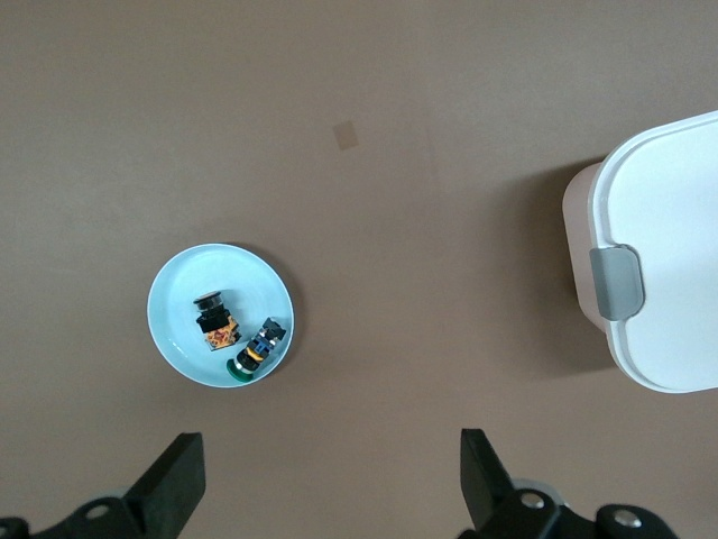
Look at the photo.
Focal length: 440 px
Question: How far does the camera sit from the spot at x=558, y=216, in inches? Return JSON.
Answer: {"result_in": 20.2}

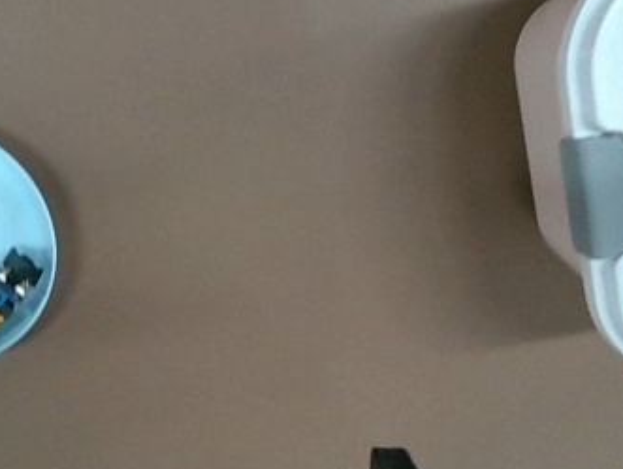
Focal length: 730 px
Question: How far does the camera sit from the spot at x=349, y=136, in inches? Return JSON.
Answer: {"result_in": 20.7}

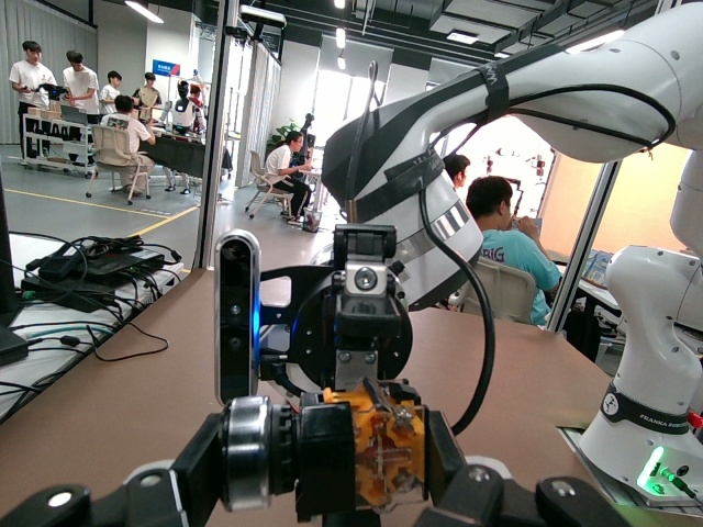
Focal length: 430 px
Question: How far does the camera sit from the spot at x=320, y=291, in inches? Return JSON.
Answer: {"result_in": 12.6}

